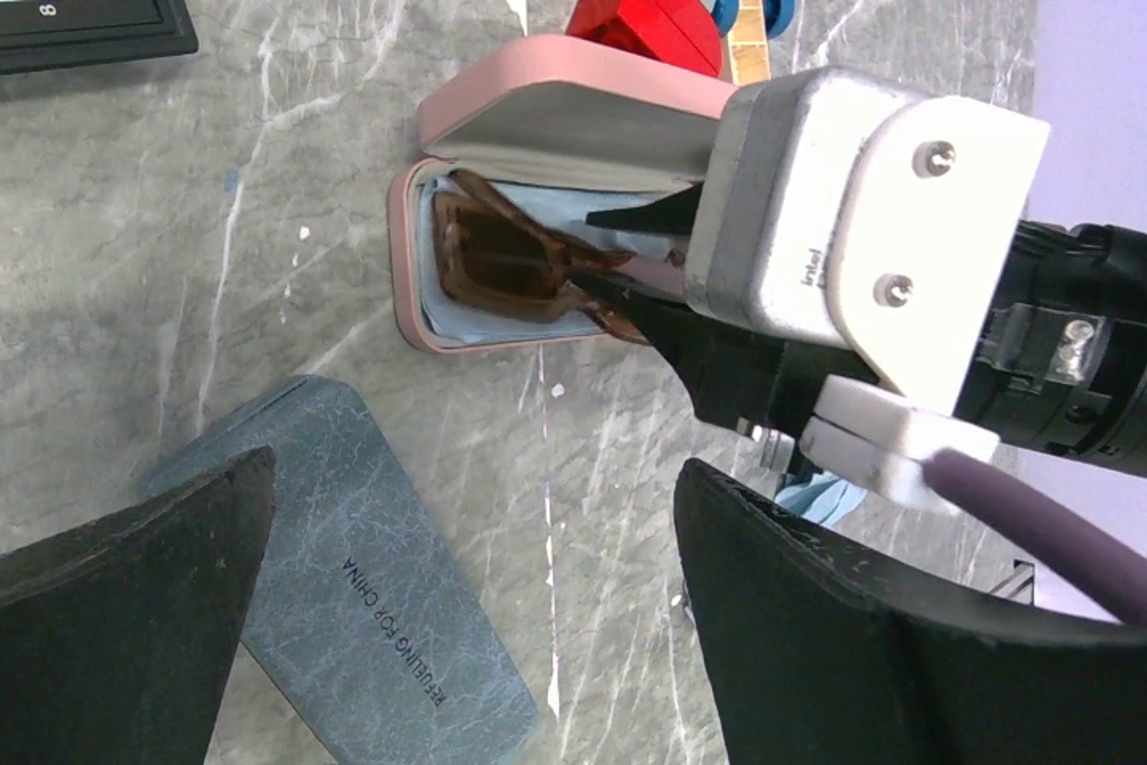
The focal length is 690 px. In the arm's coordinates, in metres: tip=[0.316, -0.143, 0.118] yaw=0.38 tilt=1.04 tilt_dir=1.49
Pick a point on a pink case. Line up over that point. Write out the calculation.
Pink case: at (569, 115)
Spot straight below the gripper: (336, 441)
Error right in the picture ~ 0.060 m
Error up in the picture ~ 0.101 m
Picture right, in the arm's axes = (cos(yaw), sin(yaw)) = (cos(0.38), sin(0.38)) = (0.929, 0.371)
Picture up, in the arm's axes = (-sin(yaw), cos(yaw)) = (-0.371, 0.929)
Move = error right * picture right + error up * picture up = 0.060 * (0.929, 0.371) + 0.101 * (-0.371, 0.929) = (0.018, 0.116) m
New position = tip + move = (0.316, -0.143) + (0.018, 0.116) = (0.334, -0.027) m
Distance to move = sqrt(0.018**2 + 0.116**2) = 0.117 m
Lined up before the move (within 0.02 m)? 0.117 >= 0.02, so no
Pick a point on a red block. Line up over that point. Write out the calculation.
Red block: at (663, 31)
Spot straight below the gripper: (336, 441)
Error right in the picture ~ 0.138 m
Error up in the picture ~ 0.164 m
Picture right, in the arm's axes = (cos(yaw), sin(yaw)) = (cos(0.38), sin(0.38)) = (0.929, 0.371)
Picture up, in the arm's axes = (-sin(yaw), cos(yaw)) = (-0.371, 0.929)
Move = error right * picture right + error up * picture up = 0.138 * (0.929, 0.371) + 0.164 * (-0.371, 0.929) = (0.067, 0.204) m
New position = tip + move = (0.316, -0.143) + (0.067, 0.204) = (0.383, 0.061) m
Distance to move = sqrt(0.067**2 + 0.204**2) = 0.215 m
Lined up before the move (within 0.02 m)? 0.215 >= 0.02, so no
